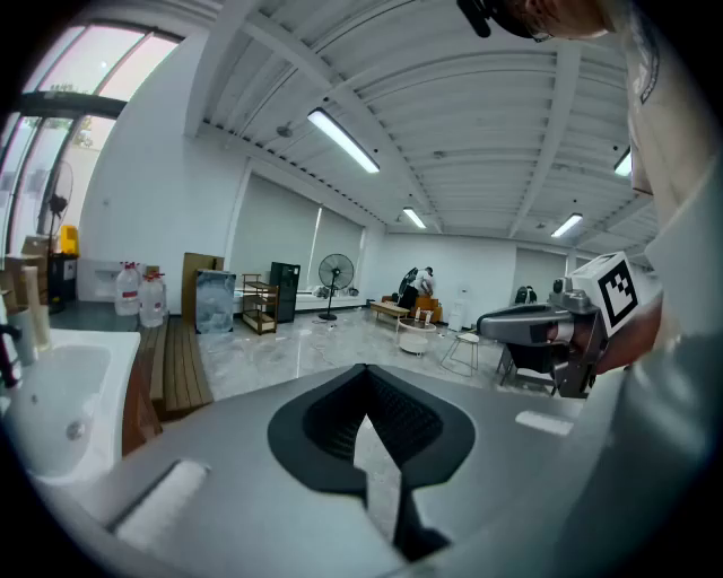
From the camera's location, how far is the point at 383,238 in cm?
561.3

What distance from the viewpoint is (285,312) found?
8.997ft

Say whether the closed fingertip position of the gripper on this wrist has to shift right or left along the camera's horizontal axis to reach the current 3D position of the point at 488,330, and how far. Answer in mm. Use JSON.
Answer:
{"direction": "right", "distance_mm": 138}

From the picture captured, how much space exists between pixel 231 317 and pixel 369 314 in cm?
328.5

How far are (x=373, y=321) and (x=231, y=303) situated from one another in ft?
9.605

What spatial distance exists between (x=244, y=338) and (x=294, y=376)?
995mm

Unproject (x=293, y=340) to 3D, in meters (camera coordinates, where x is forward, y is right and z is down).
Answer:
(2.195, -0.992, 0.779)

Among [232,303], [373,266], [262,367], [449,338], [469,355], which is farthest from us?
[373,266]

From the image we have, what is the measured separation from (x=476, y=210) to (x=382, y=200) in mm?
2126

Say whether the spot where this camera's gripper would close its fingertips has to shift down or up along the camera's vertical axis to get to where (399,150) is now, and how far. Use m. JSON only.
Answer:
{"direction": "up", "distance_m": 1.933}

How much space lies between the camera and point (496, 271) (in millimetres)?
3862

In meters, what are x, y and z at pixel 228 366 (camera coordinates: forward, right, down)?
(1.274, -1.294, 0.784)

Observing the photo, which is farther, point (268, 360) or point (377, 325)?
point (377, 325)

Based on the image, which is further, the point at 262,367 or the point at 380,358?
the point at 380,358

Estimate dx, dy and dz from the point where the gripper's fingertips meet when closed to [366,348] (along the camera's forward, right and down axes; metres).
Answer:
(2.307, 0.020, 0.892)

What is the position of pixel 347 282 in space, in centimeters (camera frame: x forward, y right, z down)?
(379.9, -38.8, -3.6)

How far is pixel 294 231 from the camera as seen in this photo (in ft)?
10.468

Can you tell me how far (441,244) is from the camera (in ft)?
15.313

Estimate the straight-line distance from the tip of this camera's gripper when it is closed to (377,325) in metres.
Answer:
3.641

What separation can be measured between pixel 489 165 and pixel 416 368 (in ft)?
9.666

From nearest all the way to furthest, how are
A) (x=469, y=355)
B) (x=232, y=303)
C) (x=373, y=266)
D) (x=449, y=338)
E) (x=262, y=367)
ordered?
(x=262, y=367) < (x=232, y=303) < (x=469, y=355) < (x=449, y=338) < (x=373, y=266)

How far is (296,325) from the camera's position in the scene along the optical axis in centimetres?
276.0

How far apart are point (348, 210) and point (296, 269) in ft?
7.178

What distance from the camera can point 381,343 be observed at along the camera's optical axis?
2.655 meters

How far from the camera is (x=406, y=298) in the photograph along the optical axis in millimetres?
4407

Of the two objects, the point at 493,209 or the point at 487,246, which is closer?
the point at 493,209

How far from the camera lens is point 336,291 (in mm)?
4360
